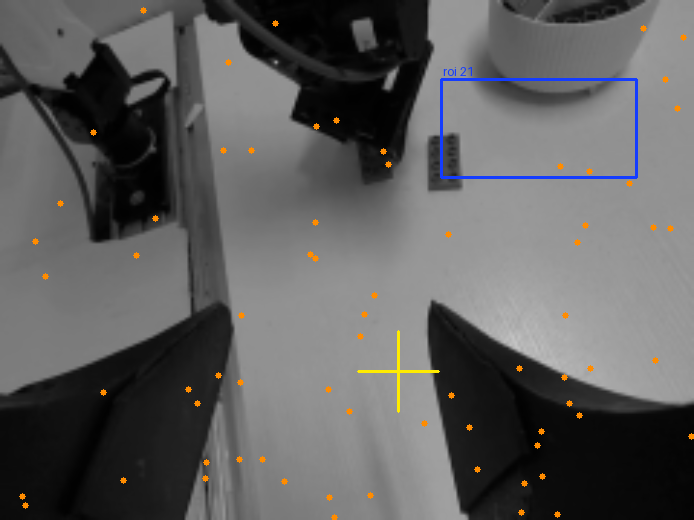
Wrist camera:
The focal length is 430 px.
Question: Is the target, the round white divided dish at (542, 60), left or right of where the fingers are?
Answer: right

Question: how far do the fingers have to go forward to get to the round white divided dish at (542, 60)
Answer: 32 cm

